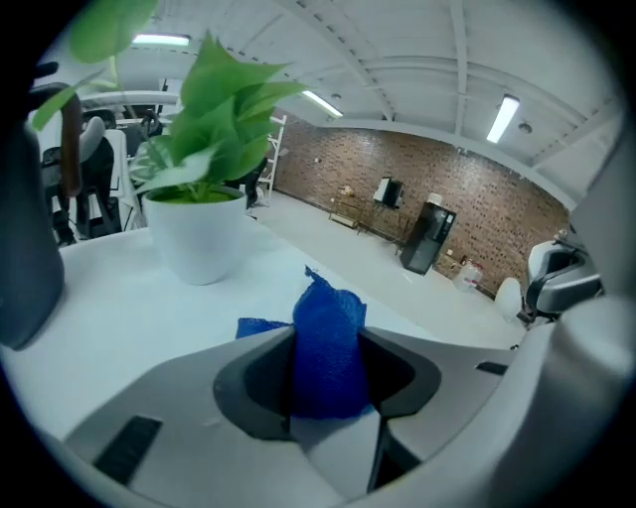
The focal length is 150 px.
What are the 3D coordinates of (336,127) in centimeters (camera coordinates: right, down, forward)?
(46.9, -363.0, 366.6)

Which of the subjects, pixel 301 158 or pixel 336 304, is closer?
pixel 336 304

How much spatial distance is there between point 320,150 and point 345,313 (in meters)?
5.141

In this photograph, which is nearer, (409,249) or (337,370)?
(337,370)

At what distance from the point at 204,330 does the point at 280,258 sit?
0.439 ft

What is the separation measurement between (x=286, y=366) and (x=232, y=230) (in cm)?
11.6

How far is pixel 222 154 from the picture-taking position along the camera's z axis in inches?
3.60

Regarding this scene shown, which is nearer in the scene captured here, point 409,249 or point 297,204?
point 409,249

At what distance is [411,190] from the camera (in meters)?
2.902

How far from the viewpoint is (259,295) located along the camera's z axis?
0.459 feet

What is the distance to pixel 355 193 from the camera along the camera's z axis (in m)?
3.750

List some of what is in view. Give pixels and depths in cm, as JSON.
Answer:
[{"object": "cloth", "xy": [327, 337], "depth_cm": 8.7}]

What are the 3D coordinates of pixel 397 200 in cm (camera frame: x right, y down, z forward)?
(144.9, -93.1, 254.7)

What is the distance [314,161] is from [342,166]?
1.067m

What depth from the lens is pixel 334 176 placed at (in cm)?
404.0

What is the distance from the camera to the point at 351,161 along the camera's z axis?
11.990ft

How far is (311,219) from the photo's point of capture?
3.144 metres

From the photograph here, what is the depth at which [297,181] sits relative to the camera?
484.4cm
